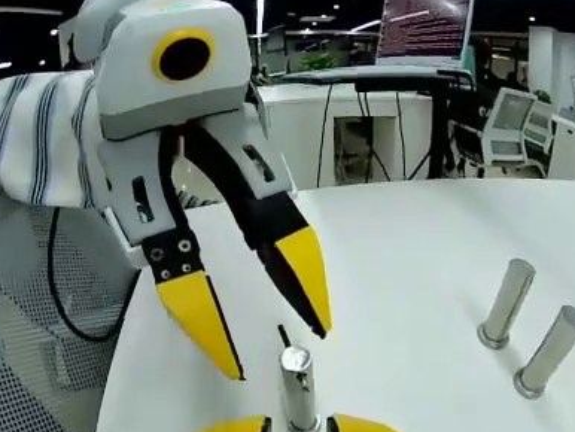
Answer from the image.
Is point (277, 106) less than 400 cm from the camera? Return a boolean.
true
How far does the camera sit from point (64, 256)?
~22.8 cm
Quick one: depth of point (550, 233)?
~30.9 cm
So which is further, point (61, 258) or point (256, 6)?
point (256, 6)
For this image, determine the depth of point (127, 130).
~13.9 cm
